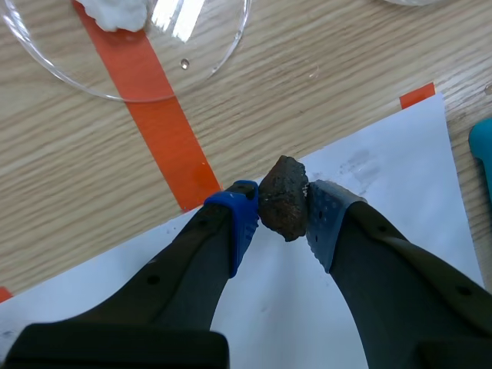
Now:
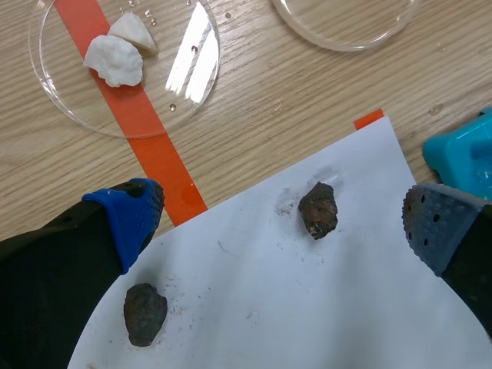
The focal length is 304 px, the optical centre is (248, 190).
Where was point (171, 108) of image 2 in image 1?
[183, 64]
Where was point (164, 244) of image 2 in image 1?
[172, 232]
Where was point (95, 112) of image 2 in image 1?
[82, 64]
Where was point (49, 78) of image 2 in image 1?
[14, 11]
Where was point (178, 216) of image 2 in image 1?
[188, 200]
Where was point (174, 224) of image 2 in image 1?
[183, 210]
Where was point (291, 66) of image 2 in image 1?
[336, 20]
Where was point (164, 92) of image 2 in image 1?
[174, 42]
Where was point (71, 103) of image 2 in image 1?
[48, 49]
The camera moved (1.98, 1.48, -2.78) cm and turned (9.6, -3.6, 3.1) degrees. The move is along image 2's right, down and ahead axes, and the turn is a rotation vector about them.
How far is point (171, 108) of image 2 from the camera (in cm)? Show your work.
In image 1: (183, 64)
Lens distortion: small
With the camera's turn undone = (183, 64) rotated by (-9.6, 3.6, -3.1) degrees = (201, 124)
Parallax in x = 201 - 171 = 30 px
Pixels from centre = 201 - 248 = -47 px
Depth = (focal length * move right - pixels from centre * move ahead) / parallax = (304 * 1.98 - (-47) * (-2.78)) / 30 = (601.92 - 130.66) / 30 = 471.26 / 30 = 15.7 cm
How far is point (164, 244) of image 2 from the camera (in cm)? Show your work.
In image 1: (172, 232)
Lens distortion: small
With the camera's turn undone = (172, 232) rotated by (-9.6, 3.6, -3.1) degrees = (193, 288)
Parallax in y = 288 - 244 = 44 px
Pixels from centre = 288 - 190 = 98 px
Depth = (focal length * move down - pixels from centre * move ahead) / parallax = (304 * 1.48 - 98 * (-2.78)) / 44 = (449.92 - (-272.44)) / 44 = 722.36 / 44 = 16.4 cm
